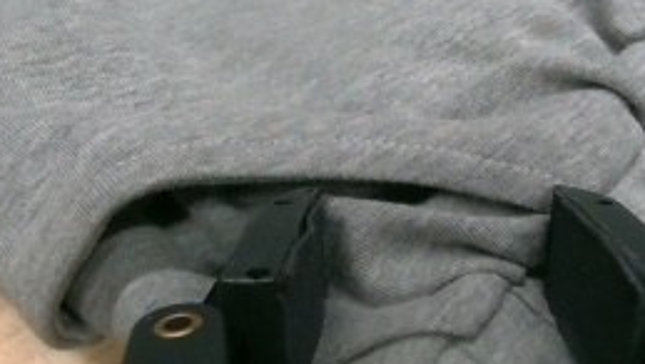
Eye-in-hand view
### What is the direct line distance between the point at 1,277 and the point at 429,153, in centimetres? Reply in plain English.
From the point at 1,277 to the point at 429,153 it is 7.3 cm.

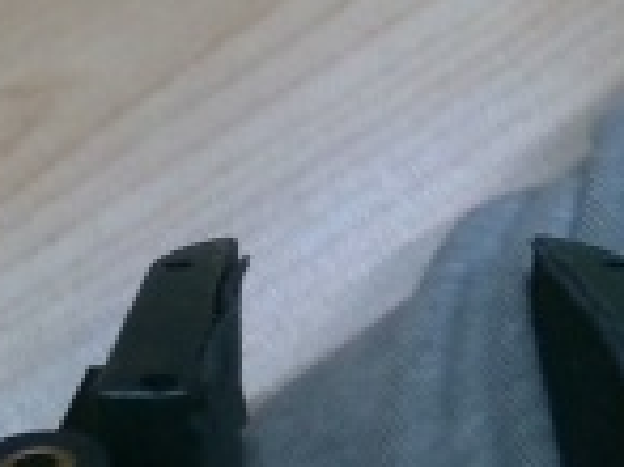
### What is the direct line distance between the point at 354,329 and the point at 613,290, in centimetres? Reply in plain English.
From the point at 354,329 to the point at 613,290 it is 4.6 cm.

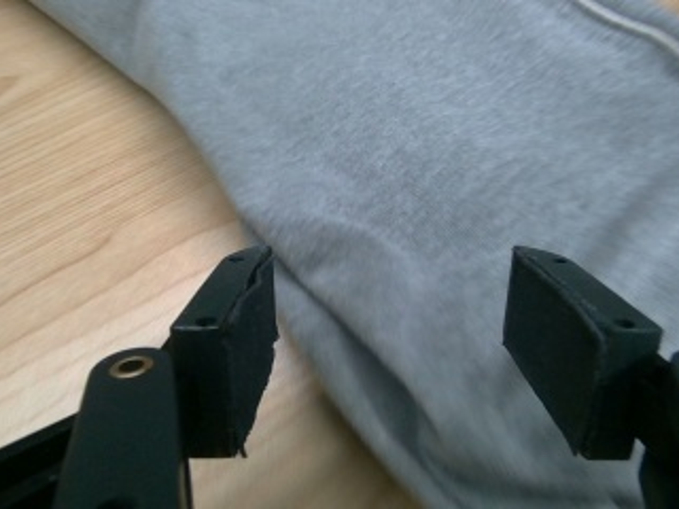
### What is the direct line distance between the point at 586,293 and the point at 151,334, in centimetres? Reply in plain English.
From the point at 586,293 to the point at 151,334 it is 11.5 cm.

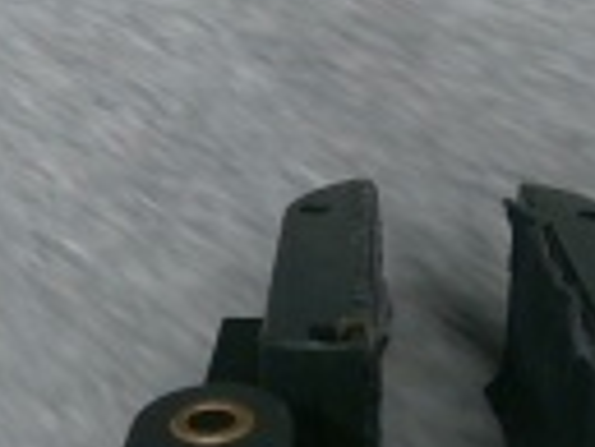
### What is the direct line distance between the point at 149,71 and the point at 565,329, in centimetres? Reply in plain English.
From the point at 149,71 to the point at 565,329 it is 5.8 cm.

